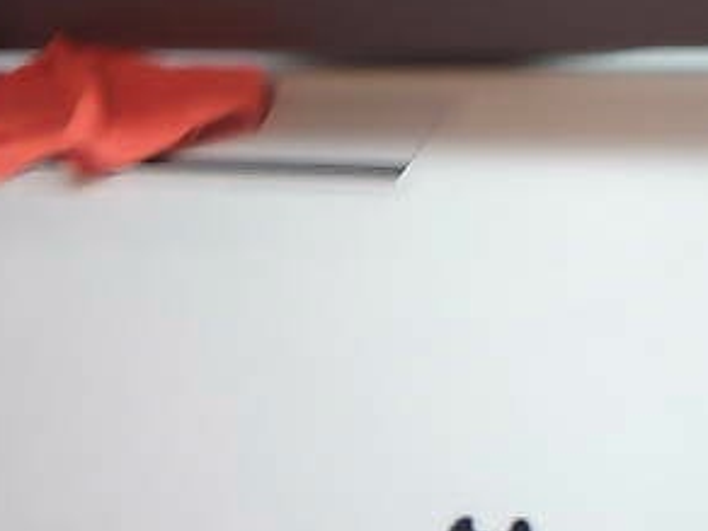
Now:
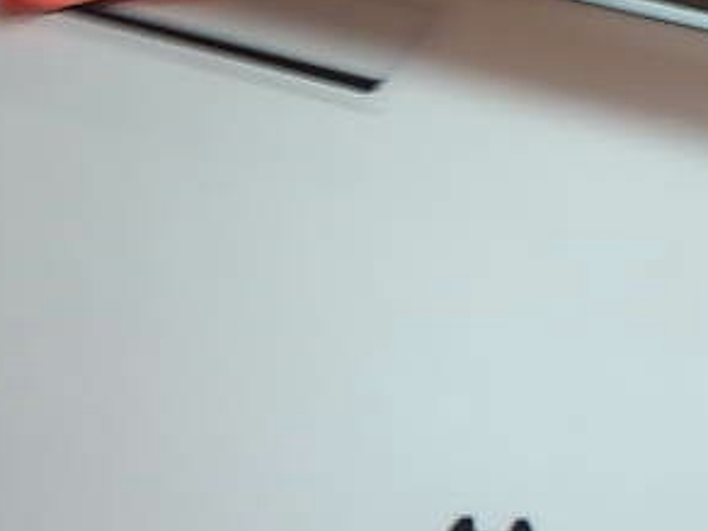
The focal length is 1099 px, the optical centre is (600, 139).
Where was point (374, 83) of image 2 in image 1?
[397, 170]
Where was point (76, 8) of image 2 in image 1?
[141, 163]
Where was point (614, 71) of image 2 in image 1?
[615, 118]
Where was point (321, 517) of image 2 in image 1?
[376, 524]
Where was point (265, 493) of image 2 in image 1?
[325, 513]
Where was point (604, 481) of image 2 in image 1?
[633, 450]
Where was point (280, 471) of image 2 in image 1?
[337, 493]
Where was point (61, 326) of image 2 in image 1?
[141, 411]
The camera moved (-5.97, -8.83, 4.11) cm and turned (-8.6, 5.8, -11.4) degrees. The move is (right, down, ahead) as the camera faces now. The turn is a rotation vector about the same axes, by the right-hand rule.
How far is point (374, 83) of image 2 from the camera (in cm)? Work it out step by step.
In image 1: (397, 170)
Lens distortion: small
Without the rotation = (397, 170) rotated by (8.6, -5.8, 11.4) degrees = (292, -50)
Disparity in y = -50 − 83 = -133 px
Pixels from centre = -50 − 139 = -189 px
Depth = (focal length × move down − pixels from centre × move ahead) / disparity = (1099 × (-8.83) − (-189) × 4.11) / (-133) = (-9704.17 − (-776.79)) / (-133) = -8927.38 / (-133) = 67.1 cm
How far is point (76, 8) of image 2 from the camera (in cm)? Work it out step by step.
In image 1: (141, 163)
Lens distortion: small
Without the rotation = (141, 163) rotated by (8.6, -5.8, 11.4) degrees = (18, -114)
Disparity in y = -114 − 8 = -122 px
Pixels from centre = -114 − 139 = -253 px
Depth = (focal length × move down − pixels from centre × move ahead) / disparity = (1099 × (-8.83) − (-253) × 4.11) / (-122) = (-9704.17 − (-1039.83)) / (-122) = -8664.34 / (-122) = 71.0 cm
